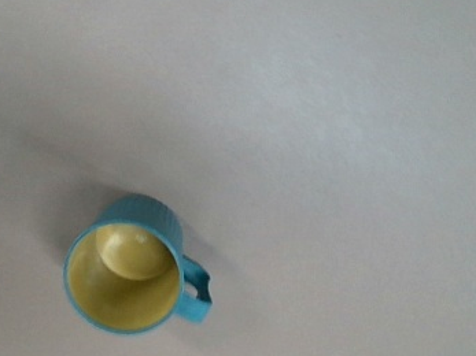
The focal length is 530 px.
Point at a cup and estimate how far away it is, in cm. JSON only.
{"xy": [128, 271], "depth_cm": 43.2}
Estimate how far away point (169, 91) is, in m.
0.422
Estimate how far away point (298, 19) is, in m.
0.404
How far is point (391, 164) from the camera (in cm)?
41.7
